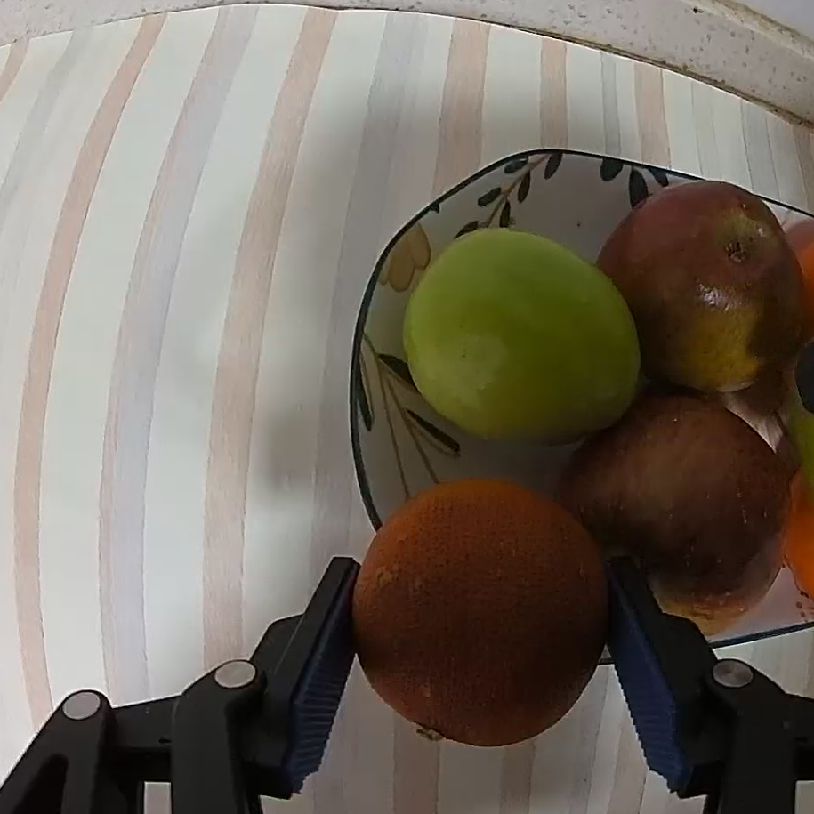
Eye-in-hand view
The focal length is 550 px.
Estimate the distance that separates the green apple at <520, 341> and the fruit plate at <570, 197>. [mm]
That's roughly 76 millimetres.

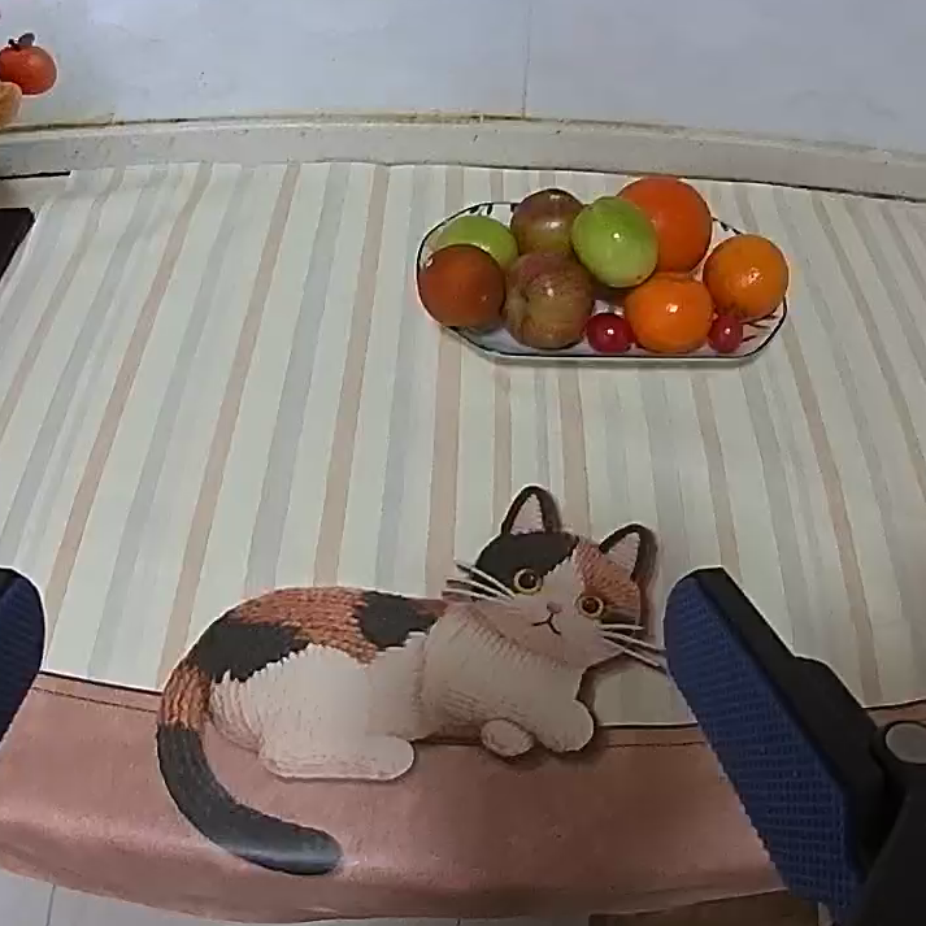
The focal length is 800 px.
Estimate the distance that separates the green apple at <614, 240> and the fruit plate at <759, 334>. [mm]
That's roughly 135 millimetres.

